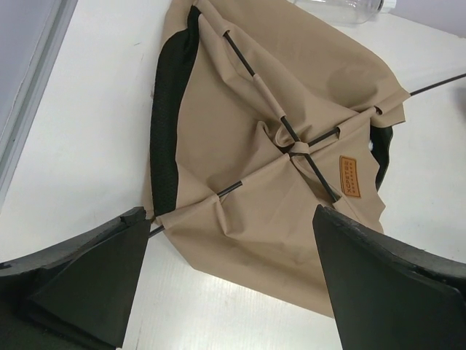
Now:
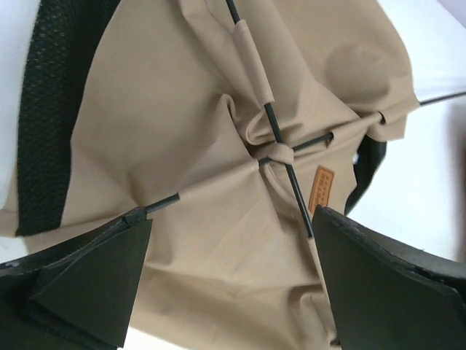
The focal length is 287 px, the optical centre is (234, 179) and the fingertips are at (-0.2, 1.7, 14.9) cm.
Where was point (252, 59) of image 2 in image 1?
[268, 93]
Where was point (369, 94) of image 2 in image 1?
[364, 97]
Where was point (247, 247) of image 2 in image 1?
[294, 216]
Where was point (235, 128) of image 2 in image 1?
[270, 140]
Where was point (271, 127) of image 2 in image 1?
[288, 132]
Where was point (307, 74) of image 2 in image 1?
[307, 93]
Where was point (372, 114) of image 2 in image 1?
[368, 109]
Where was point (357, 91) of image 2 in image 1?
[355, 97]
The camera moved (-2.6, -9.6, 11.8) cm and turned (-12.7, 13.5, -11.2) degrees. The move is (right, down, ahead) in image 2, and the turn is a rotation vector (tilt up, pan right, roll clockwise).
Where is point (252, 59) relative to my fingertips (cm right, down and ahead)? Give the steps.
Same point in image 1: (268, 93)
Lens distortion: small
Corrected for the turn = (268, 93) rotated by (12.7, -13.5, 11.2) degrees = (224, 21)
Parallax in y = 21 - 59 = -38 px
Pixels from centre = 21 - 179 = -158 px
Depth = (focal length × move down - pixels from centre × move ahead) / parallax = (287 × (-9.6) - (-158) × 11.8) / (-38) = (-2755.2 - (-1864.4)) / (-38) = -890.8 / (-38) = 23.4 cm
Right of the camera = (x - centre x) × depth / focal length = (252 - 234) × 23.4 / 287 = 1.5 cm
Down from the camera = (y - centre y) × depth / focal length = (59 - 179) × 23.4 / 287 = -9.8 cm
From the fingertips = (right, down, depth) - fingertips = (1.5, -9.8, 23.4) - (-0.2, 1.7, 14.9) = (1.7, -11.5, 8.5) cm
Between the fingers? no
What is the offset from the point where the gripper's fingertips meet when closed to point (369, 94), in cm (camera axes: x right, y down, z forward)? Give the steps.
Same point in image 1: (364, 97)
Lens distortion: small
Corrected for the turn = (364, 97) rotated by (12.7, -13.5, 11.2) degrees = (315, 54)
Parallax in x = 315 - 369 = -54 px
Pixels from centre = 315 - 234 = 81 px
Depth = (focal length × move right - pixels from centre × move ahead) / parallax = (287 × (-2.6) - 81 × 11.8) / (-54) = (-746.2 - 955.8) / (-54) = -1702 / (-54) = 31.5 cm
Right of the camera ≈ 15.0 cm
Down from the camera ≈ -9.4 cm
From the fingertips = (right, down, depth) - fingertips = (15.0, -9.4, 31.5) - (-0.2, 1.7, 14.9) = (15.2, -11.1, 16.6) cm
Between the fingers? no
